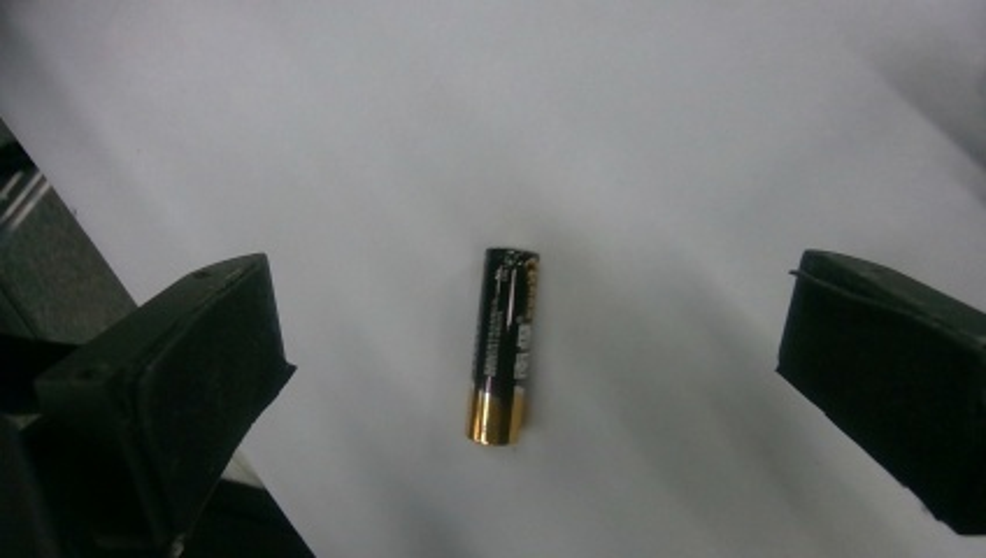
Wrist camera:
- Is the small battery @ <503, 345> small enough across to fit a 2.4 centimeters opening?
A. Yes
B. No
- A
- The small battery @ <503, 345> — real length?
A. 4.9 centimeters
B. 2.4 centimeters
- A
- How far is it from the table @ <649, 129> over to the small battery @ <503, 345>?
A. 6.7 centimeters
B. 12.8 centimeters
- A
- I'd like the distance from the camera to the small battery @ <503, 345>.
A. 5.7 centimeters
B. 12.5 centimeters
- B
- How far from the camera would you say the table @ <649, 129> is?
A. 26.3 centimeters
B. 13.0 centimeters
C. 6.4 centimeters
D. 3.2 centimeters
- B
